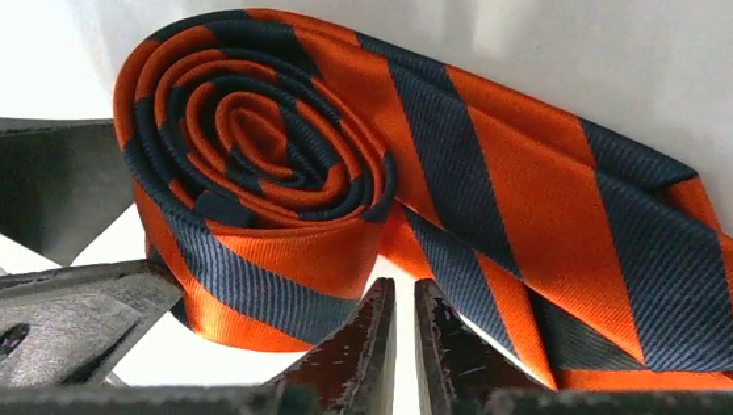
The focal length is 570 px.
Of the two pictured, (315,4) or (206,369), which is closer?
(315,4)

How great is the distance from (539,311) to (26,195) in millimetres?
188

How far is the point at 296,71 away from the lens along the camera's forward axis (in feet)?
0.48

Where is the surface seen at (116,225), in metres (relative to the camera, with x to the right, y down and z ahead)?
(-0.131, 0.010, 0.306)

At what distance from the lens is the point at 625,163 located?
113 mm

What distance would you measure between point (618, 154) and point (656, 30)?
25 mm

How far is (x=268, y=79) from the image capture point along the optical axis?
14.8 cm

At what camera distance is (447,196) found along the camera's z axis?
135 mm

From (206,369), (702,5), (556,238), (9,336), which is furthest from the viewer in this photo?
(206,369)

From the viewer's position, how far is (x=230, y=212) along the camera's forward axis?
132 millimetres

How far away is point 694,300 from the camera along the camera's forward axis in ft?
0.34

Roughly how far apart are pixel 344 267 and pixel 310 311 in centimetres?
1.4

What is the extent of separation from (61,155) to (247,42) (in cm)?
10.1

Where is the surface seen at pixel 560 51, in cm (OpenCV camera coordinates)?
(4.1, -3.3, 11.8)

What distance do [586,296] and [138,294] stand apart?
10.7 centimetres

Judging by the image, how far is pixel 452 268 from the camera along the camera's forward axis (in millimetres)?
138

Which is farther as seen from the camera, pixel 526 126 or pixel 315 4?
pixel 315 4

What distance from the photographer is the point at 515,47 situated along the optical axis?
0.12 metres

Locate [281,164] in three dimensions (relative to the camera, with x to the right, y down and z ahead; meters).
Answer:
(-0.021, -0.011, 0.144)

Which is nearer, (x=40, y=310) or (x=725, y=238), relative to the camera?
(x=725, y=238)

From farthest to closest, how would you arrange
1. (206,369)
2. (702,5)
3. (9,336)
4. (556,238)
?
(206,369) → (9,336) → (556,238) → (702,5)

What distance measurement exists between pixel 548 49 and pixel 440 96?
0.086 ft

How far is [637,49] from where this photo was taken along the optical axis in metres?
0.11
